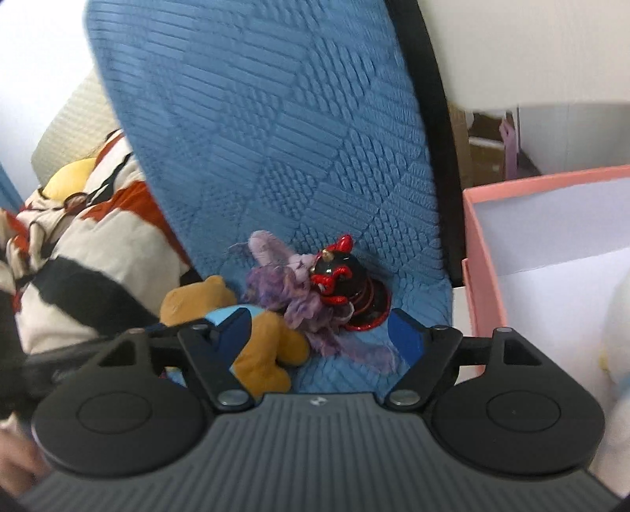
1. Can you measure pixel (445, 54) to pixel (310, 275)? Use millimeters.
That's roughly 225 millimeters.
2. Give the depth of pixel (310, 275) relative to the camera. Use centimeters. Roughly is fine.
27 centimeters or so.
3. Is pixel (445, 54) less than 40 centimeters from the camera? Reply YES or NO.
YES
